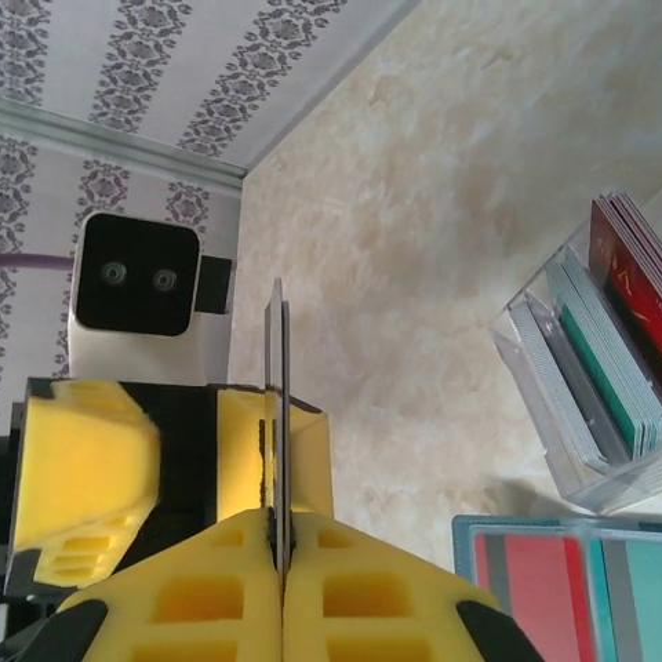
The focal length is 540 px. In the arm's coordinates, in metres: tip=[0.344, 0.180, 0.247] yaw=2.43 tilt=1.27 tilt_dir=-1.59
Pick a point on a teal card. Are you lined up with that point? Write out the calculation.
Teal card: at (607, 370)
Where the gripper would land, going straight down: right of the image
Gap right in the image ≈ -0.041 m
Gap up in the image ≈ 0.065 m
Image right, in the arm's axes = (cos(yaw), sin(yaw)) = (cos(2.43), sin(2.43)) = (-0.757, 0.653)
Image up, in the arm's axes = (-sin(yaw), cos(yaw)) = (-0.653, -0.757)
Move = gap right × image right + gap up × image up = -0.041 × (-0.757, 0.653) + 0.065 × (-0.653, -0.757) = (-0.011, -0.076) m
New position = tip + move = (0.344, 0.180) + (-0.011, -0.076) = (0.333, 0.104) m
Distance to move = √((-0.011)² + (-0.076)²) = 0.077 m
Lined up (within 0.02 m)? 0.077 ≥ 0.02, so no
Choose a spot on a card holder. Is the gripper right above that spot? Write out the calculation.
Card holder: at (468, 545)
Where the gripper would land, going straight down: right of the image
Gap right in the image ≈ -0.164 m
Gap up in the image ≈ 0.000 m
Image right, in the arm's axes = (cos(yaw), sin(yaw)) = (cos(2.43), sin(2.43)) = (-0.757, 0.653)
Image up, in the arm's axes = (-sin(yaw), cos(yaw)) = (-0.653, -0.757)
Move = gap right × image right + gap up × image up = -0.164 × (-0.757, 0.653) + 0.000 × (-0.653, -0.757) = (0.124, -0.107) m
New position = tip + move = (0.344, 0.180) + (0.124, -0.107) = (0.468, 0.073) m
Distance to move = √(0.124² + (-0.107)²) = 0.164 m
Lined up (within 0.02 m)? 0.164 ≥ 0.02, so no
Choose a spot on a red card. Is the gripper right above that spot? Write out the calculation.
Red card: at (655, 311)
Where the gripper would land, going straight down: right of the image
Gap right in the image ≈ -0.017 m
Gap up in the image ≈ 0.082 m
Image right, in the arm's axes = (cos(yaw), sin(yaw)) = (cos(2.43), sin(2.43)) = (-0.757, 0.653)
Image up, in the arm's axes = (-sin(yaw), cos(yaw)) = (-0.653, -0.757)
Move = gap right × image right + gap up × image up = -0.017 × (-0.757, 0.653) + 0.082 × (-0.653, -0.757) = (-0.041, -0.073) m
New position = tip + move = (0.344, 0.180) + (-0.041, -0.073) = (0.303, 0.107) m
Distance to move = √((-0.041)² + (-0.073)²) = 0.084 m
Lined up (within 0.02 m)? 0.084 ≥ 0.02, so no
